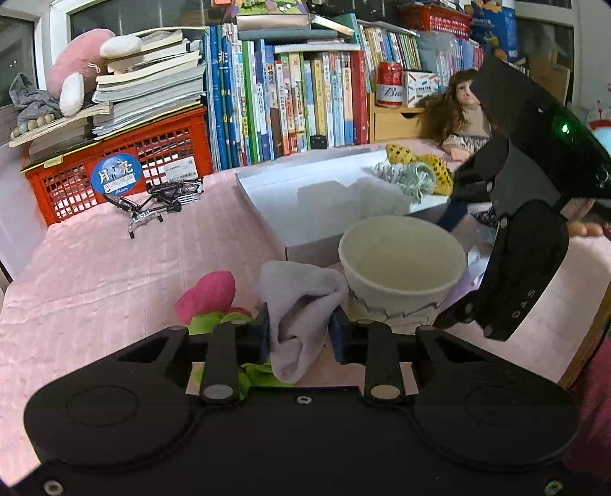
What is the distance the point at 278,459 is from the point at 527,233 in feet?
0.573

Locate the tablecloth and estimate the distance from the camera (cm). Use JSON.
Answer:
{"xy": [96, 275], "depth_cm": 28.9}

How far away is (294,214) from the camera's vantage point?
37.6cm

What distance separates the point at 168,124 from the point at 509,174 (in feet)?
1.628

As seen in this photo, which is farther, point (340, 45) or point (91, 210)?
point (340, 45)

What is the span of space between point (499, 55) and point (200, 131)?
951 mm

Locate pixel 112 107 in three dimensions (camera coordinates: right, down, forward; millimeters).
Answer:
(-325, -226, 366)

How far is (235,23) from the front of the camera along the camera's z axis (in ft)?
1.429

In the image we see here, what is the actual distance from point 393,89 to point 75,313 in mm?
733

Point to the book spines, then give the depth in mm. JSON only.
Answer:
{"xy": [288, 103], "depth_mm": 565}

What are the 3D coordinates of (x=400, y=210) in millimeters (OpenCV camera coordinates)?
(111, -34, 313)

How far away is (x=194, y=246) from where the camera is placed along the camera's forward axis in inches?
13.04

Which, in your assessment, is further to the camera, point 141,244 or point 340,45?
point 340,45

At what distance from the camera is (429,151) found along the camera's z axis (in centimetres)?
59.0

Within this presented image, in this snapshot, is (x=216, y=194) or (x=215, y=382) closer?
(x=215, y=382)

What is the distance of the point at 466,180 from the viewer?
0.221 meters

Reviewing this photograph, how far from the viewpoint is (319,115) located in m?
0.618

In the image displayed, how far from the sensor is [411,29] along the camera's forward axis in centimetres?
60.4

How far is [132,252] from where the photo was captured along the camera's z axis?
32.7cm
